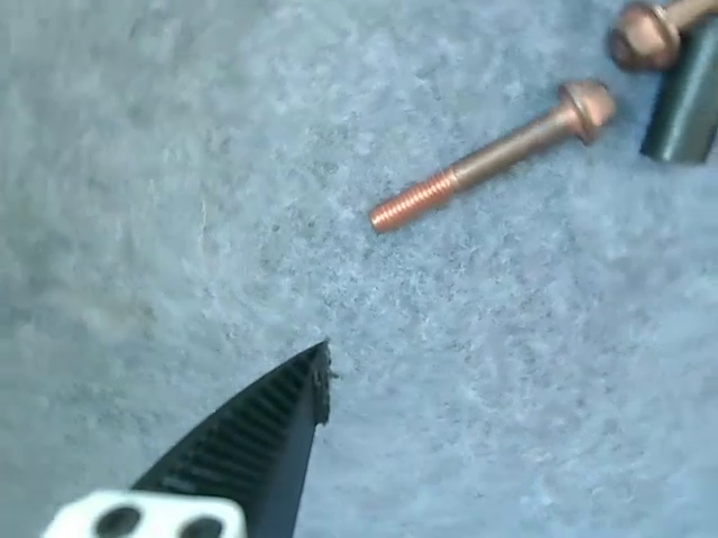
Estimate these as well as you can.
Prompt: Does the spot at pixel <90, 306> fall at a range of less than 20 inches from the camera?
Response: Yes.

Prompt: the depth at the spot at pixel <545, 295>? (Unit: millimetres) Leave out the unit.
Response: 174

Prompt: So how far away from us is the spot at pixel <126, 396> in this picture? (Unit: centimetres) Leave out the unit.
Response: 20

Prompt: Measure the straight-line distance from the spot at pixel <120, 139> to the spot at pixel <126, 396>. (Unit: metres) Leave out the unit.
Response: 0.10

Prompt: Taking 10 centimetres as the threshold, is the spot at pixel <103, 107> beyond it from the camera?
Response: Yes.

